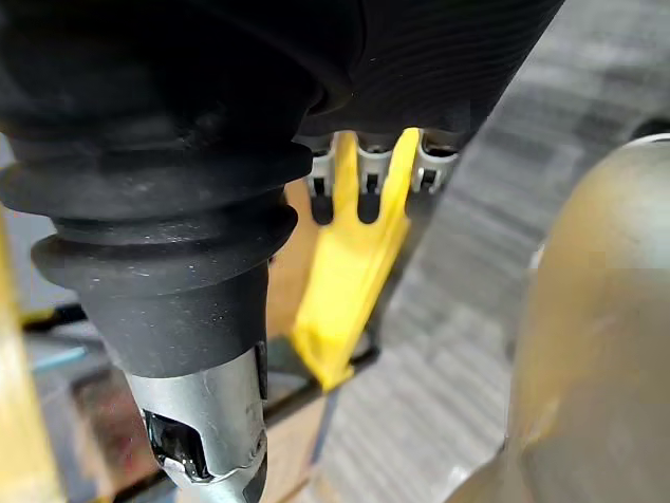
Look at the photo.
In this image, the depth of the point at column 473, row 231 is roughly 65.0 cm.
The point at column 637, row 78 has a depth from the camera of 45.5 cm.
The image puts the point at column 579, row 30 at a depth of 49.1 cm.
The point at column 498, row 323 sits 65.0 cm from the camera.
Comparing the point at column 652, row 57 with the point at column 491, row 44, the object at greater depth is the point at column 652, row 57.
Seen from the camera, the point at column 284, row 171 lies at a depth of 6.2 cm.
